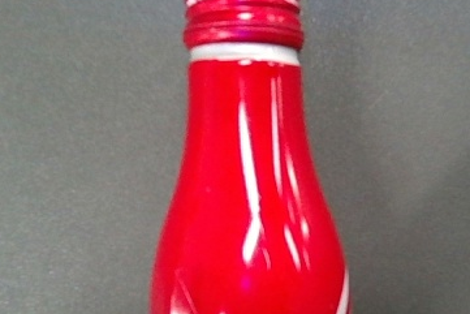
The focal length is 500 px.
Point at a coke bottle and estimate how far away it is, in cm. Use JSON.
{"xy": [249, 297], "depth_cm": 10.8}
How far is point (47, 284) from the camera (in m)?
0.150
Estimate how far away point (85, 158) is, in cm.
14.5
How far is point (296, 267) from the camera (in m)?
0.112
